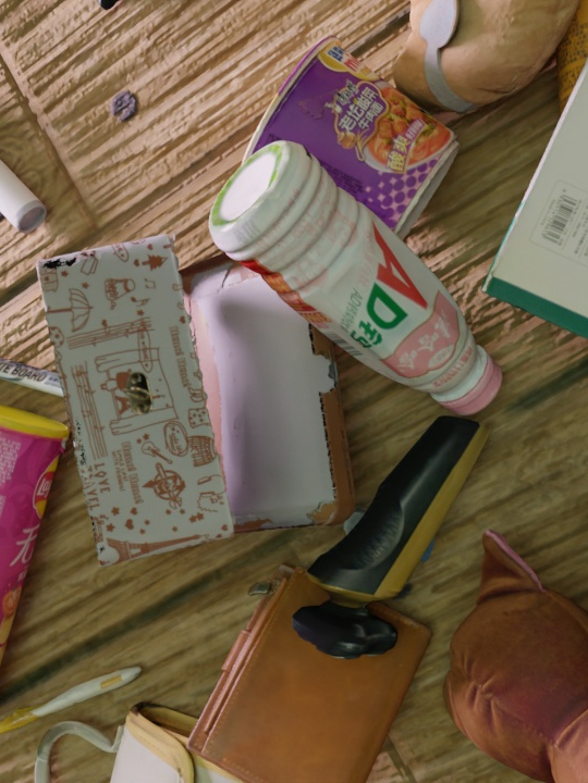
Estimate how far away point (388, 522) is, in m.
0.557
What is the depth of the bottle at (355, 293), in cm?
55.7
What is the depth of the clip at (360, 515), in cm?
62.2
